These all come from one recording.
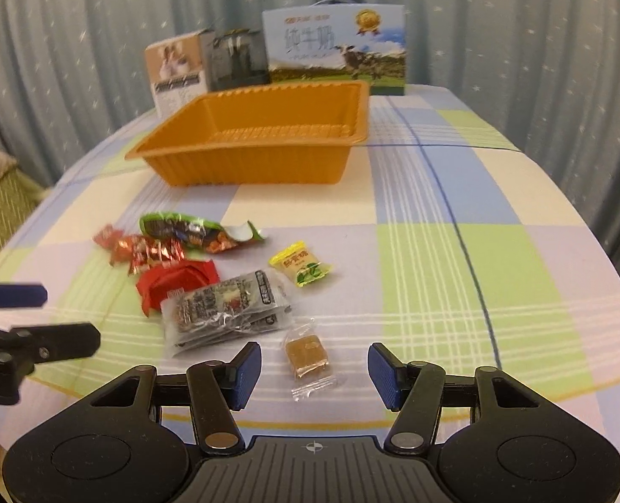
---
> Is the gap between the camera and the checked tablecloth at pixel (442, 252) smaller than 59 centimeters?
Yes
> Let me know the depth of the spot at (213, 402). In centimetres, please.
Somewhere near 6.9 centimeters.
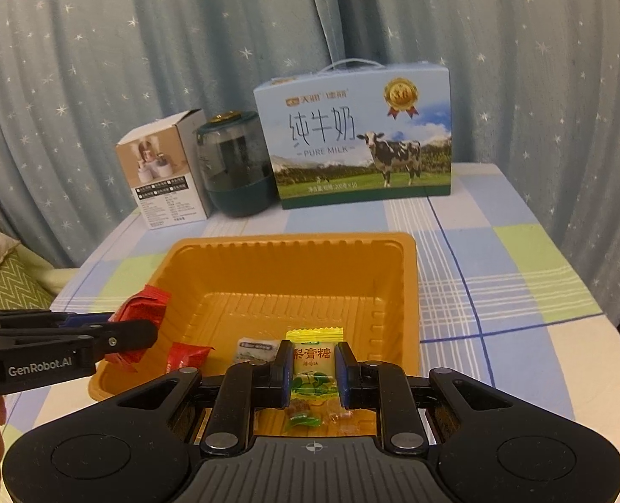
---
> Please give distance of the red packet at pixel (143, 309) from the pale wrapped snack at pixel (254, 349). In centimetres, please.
They're about 11.8 centimeters apart.
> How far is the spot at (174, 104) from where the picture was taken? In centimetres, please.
It's 63.9 centimeters away.
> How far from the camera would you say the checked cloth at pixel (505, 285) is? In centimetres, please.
30.1 centimeters or so.
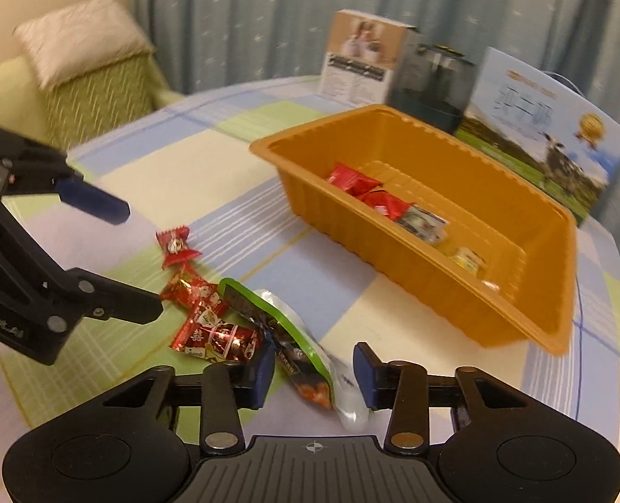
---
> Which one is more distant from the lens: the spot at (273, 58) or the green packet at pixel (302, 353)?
The spot at (273, 58) is deeper.
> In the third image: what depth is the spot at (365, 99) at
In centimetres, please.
Maybe 52.6 centimeters.
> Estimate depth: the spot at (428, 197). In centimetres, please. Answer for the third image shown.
Roughly 33.8 centimeters.
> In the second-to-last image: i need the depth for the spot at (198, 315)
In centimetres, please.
Roughly 35.2 centimeters.
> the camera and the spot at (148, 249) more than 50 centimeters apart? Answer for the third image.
No
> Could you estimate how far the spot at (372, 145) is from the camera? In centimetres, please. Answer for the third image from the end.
Depth: 40.0 centimeters.
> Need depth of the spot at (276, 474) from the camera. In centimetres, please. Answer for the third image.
4.5 centimeters, roughly.
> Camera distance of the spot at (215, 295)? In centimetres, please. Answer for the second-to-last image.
The camera is 37.2 centimeters from the spot at (215, 295).
